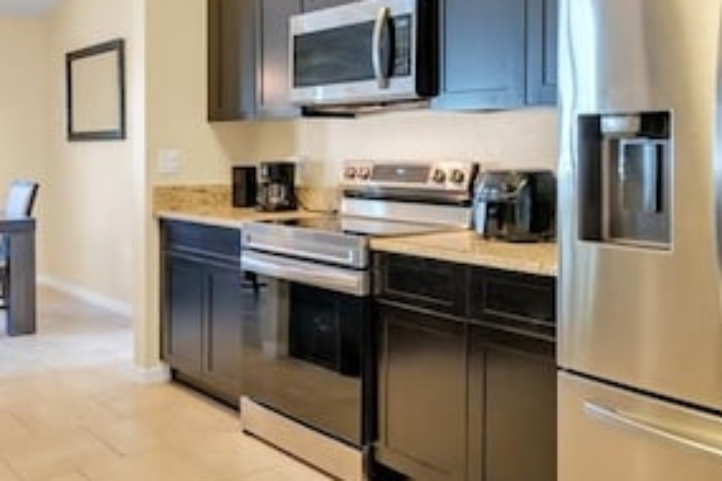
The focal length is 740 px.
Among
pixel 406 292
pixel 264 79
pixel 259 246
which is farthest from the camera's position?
pixel 264 79

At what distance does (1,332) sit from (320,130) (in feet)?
9.60

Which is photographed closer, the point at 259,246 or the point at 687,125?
the point at 687,125

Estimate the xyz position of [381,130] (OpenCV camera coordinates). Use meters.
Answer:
(0.08, -0.57, 3.85)

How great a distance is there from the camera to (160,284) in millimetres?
4191

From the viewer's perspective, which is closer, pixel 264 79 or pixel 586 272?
pixel 586 272

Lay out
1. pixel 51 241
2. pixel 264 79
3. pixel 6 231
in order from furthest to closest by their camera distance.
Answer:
pixel 51 241, pixel 6 231, pixel 264 79

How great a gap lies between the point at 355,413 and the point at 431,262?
72 cm

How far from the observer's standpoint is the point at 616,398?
2016 mm

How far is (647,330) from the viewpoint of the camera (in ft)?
6.35

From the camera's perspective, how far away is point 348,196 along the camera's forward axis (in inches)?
152

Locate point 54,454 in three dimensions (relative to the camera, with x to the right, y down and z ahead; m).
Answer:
(-1.33, 0.92, 3.10)

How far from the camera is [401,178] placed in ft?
11.9

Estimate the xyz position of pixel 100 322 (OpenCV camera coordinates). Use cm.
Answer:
(-206, 65, 564)

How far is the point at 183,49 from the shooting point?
13.9 ft

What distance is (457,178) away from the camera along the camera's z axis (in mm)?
3378

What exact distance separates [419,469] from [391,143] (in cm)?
164

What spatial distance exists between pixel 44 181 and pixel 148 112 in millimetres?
3821

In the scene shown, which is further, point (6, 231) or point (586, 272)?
point (6, 231)

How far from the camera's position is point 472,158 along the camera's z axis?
3.41 meters

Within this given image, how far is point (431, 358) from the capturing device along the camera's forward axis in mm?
2717

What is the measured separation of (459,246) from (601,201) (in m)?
0.72

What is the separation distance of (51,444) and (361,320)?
152 centimetres
